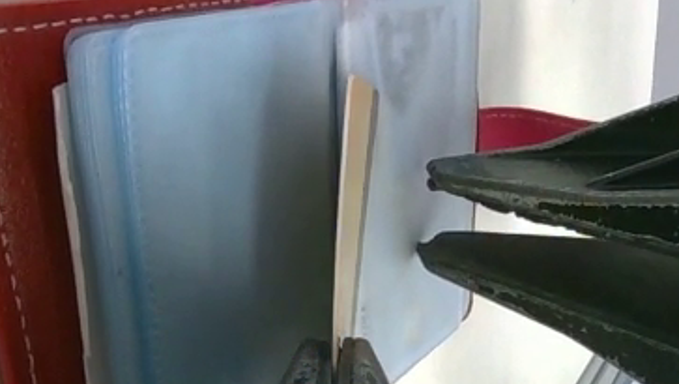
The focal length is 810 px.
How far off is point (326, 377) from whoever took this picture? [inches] 4.7 in
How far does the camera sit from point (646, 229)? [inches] 6.2 in
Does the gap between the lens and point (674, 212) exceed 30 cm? no
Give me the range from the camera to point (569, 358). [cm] 38.7 cm
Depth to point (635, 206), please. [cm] 15.9 cm
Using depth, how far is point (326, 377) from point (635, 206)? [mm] 76 mm
